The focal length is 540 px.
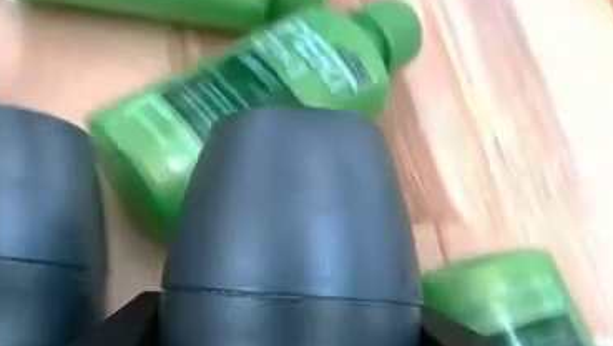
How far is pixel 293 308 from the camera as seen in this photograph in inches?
2.96

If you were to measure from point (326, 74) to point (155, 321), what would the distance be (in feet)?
0.275

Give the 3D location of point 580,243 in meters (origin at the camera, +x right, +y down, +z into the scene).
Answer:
(0.084, 0.023, 0.181)

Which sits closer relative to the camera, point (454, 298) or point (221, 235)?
point (221, 235)

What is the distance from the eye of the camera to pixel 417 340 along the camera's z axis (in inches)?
3.42

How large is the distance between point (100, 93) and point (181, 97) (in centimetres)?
4.6

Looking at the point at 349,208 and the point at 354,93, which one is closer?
the point at 349,208

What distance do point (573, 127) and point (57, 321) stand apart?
0.605ft

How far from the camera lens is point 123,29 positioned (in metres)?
0.176

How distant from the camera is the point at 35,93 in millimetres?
156

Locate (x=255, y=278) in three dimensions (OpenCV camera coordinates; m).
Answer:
(-0.007, 0.015, 0.077)

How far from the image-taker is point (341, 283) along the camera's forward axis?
78mm

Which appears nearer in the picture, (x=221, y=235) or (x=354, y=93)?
(x=221, y=235)

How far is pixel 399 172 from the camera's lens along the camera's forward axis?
0.177 m

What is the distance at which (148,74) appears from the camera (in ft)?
0.559

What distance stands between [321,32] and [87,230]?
0.084 meters

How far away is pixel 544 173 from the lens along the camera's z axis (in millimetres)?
192

